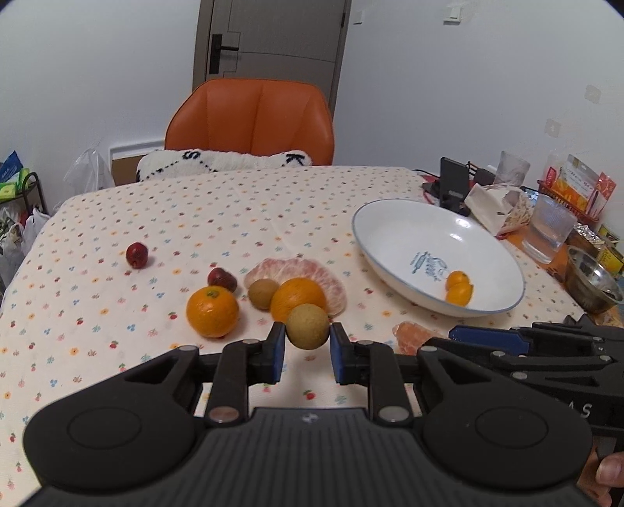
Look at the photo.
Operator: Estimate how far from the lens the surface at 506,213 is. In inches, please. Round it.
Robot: 15 inches
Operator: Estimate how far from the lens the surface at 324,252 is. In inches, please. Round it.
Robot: 12 inches
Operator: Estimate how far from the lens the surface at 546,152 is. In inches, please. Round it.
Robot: 25 inches
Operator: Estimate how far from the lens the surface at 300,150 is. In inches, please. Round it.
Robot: 29 inches
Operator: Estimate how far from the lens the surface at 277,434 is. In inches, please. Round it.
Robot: 2 inches
